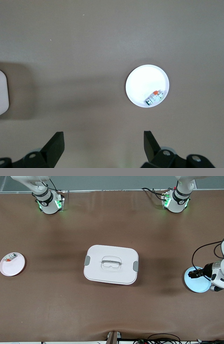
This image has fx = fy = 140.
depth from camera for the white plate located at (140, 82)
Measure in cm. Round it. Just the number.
58

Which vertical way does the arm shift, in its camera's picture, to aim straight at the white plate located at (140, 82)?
up

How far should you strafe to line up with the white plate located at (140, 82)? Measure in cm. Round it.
13 to the right

